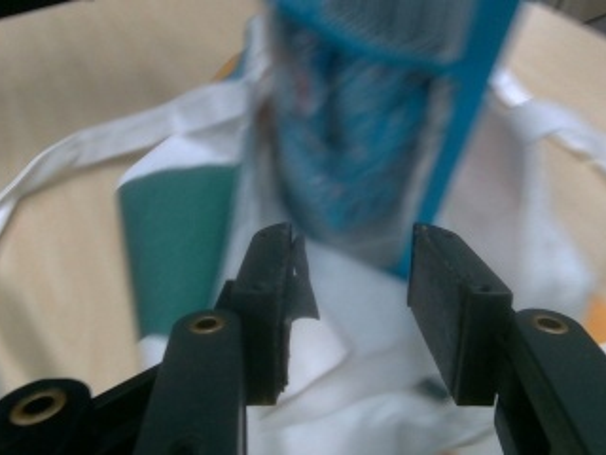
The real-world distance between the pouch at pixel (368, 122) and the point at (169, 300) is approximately 135 mm.
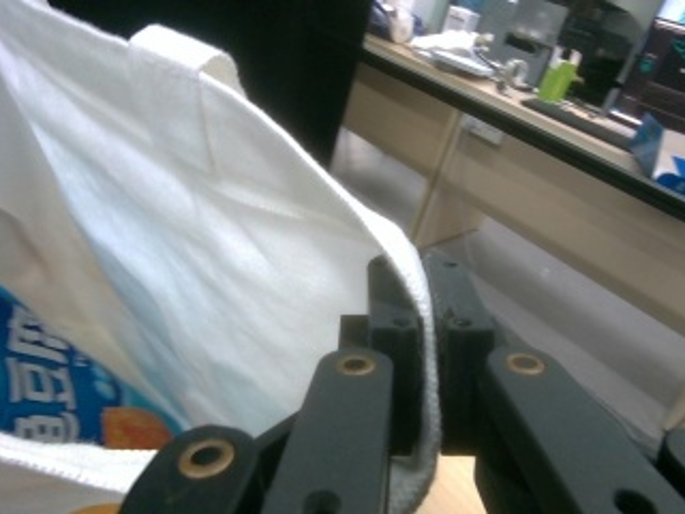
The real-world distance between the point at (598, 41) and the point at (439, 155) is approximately 892 mm.
